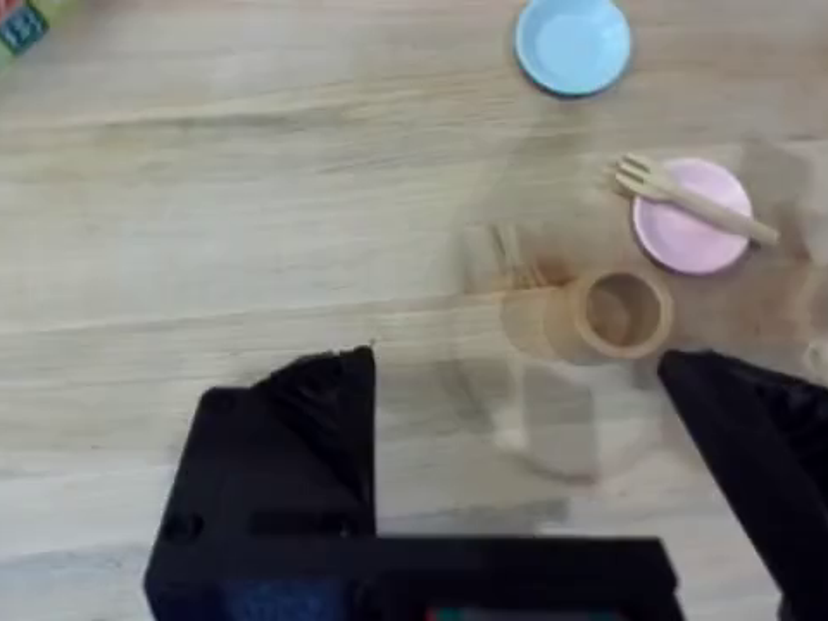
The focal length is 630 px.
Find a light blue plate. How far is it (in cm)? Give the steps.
Position in the image: (571, 31)
Opposite edges: (516, 48), (630, 48)
Size in the image = 630 - 516 = 114 px
Actual size ≈ 7.8 cm
Distance from the camera = focal length × actual size / size in the image = 630 × 7.8 / 114 = 43.1 cm
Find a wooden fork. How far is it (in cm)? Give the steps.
Position in the image: (644, 175)
Opposite edges: (617, 164), (775, 242)
Size in the image = √((775 - 617)² + (242 - 164)²) = 176 px
Actual size ≈ 11.3 cm
Distance from the camera = focal length × actual size / size in the image = 630 × 11.3 / 176 = 40.4 cm
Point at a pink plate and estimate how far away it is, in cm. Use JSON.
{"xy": [685, 244], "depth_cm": 42.0}
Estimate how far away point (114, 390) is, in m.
0.41
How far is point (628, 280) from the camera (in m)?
0.37
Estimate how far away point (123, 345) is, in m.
0.41
